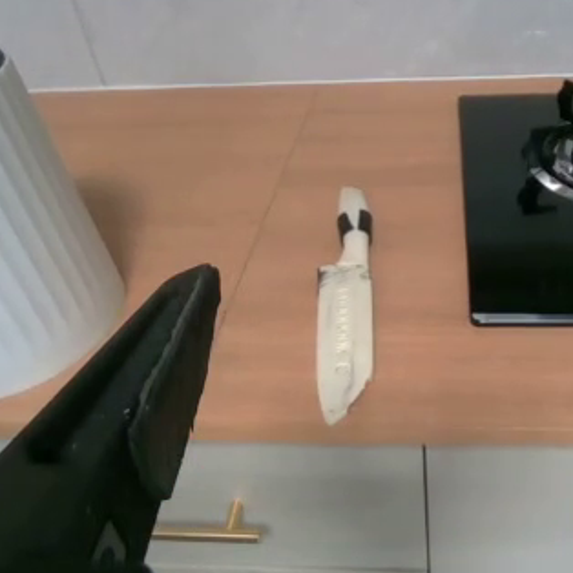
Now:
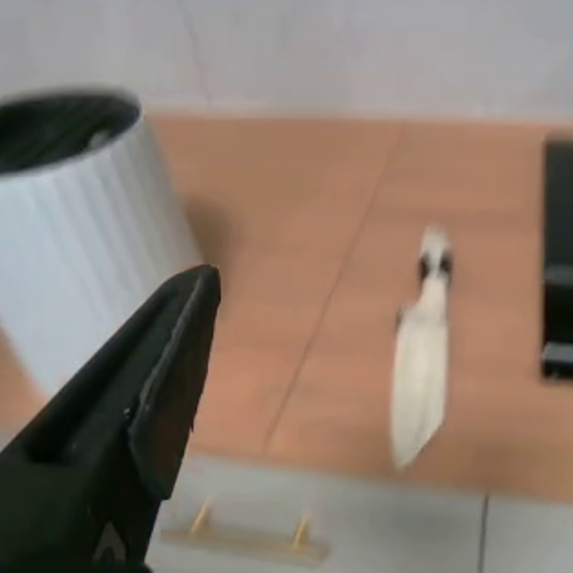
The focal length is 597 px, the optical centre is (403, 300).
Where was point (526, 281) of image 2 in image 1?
[450, 231]
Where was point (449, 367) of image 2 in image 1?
[376, 322]
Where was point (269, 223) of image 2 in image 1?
[174, 194]
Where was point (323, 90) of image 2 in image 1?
[226, 58]
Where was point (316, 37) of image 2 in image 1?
[213, 0]
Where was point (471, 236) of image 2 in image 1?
[391, 191]
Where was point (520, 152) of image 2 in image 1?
[436, 107]
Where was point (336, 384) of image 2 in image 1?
[257, 349]
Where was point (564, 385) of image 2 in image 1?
[496, 328]
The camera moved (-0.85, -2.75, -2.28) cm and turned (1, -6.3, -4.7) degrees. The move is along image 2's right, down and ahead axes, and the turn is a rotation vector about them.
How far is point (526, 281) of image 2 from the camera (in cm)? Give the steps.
Same point in image 1: (450, 231)
Lens distortion: small
With the camera's turn undone = (450, 231) rotated by (-1, 6.3, 4.7) degrees = (522, 247)
Disparity in y = 247 - 281 = -34 px
Pixels from centre = 247 - 300 = -53 px
Depth = (focal length · move down - pixels from centre · move ahead) / disparity = (597 · (-2.75) - (-53) · (-2.28)) / (-34) = (-1641.75 - 120.84) / (-34) = -1762.59 / (-34) = 51.8 cm
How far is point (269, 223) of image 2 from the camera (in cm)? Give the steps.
Same point in image 1: (174, 194)
Lens distortion: small
With the camera's turn undone = (174, 194) rotated by (-1, 6.3, 4.7) degrees = (256, 193)
Disparity in y = 193 - 223 = -30 px
Pixels from centre = 193 - 300 = -107 px
Depth = (focal length · move down - pixels from centre · move ahead) / disparity = (597 · (-2.75) - (-107) · (-2.28)) / (-30) = (-1641.75 - 243.96) / (-30) = -1885.71 / (-30) = 62.9 cm
